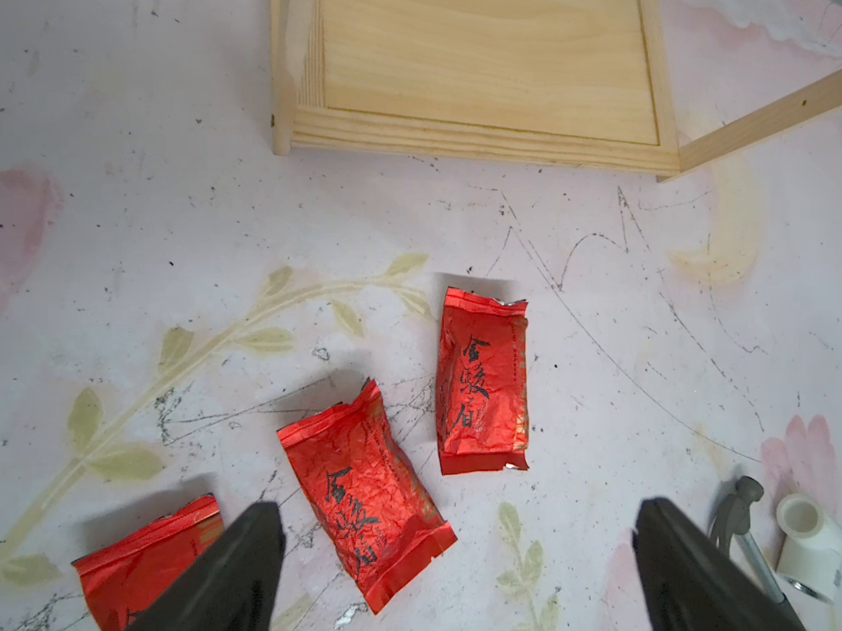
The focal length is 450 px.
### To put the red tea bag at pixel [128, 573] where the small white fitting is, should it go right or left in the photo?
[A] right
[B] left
A

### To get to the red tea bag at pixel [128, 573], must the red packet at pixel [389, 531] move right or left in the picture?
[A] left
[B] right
A

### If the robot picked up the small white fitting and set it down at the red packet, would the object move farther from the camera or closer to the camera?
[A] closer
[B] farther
A

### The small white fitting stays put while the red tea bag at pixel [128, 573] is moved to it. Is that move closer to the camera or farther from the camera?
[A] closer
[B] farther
B

